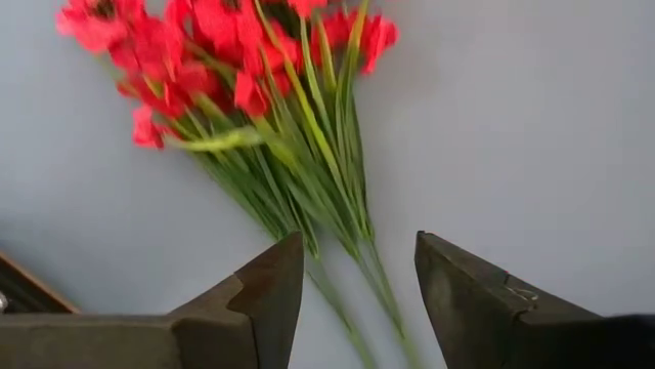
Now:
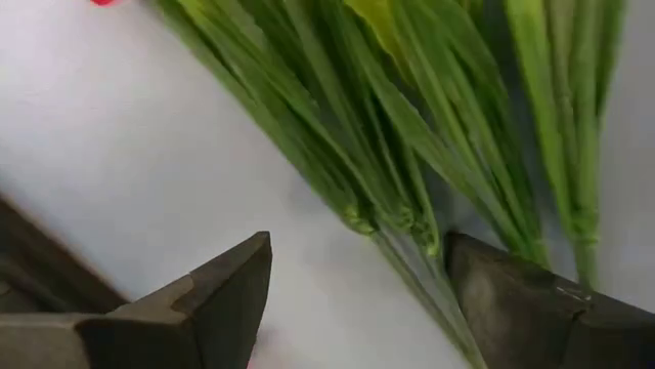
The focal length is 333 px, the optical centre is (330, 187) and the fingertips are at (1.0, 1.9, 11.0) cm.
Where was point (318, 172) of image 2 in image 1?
[264, 220]
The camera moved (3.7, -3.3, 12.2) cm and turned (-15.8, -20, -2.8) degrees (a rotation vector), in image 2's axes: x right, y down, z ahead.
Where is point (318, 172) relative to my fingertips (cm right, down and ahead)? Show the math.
Match in image 1: (264, 220)
Lens distortion: small
Without the rotation = (264, 220) rotated by (15.8, 20, 2.8) degrees = (383, 126)
Shift in x = 383 − 318 = 65 px
Pixels from centre = 383 − 330 = 53 px
Depth = (focal length × move right − pixels from centre × move ahead) / shift = (333 × 3.7 − 53 × 12.2) / 65 = (1232.1 − 646.6) / 65 = 585.5 / 65 = 9.0 cm
Right of the camera = (x − centre x) × depth / focal length = (318 − 330) × 9.0 / 333 = -0.3 cm
Down from the camera = (y − centre y) × depth / focal length = (172 − 187) × 9.0 / 333 = -0.4 cm
From the fingertips = (right, down, depth) − fingertips = (-0.3, -0.4, 9.0) − (1.0, 1.9, 11.0) = (-1.3, -2.3, -2.0) cm
If I closed now, would that point be between the fingertips? no
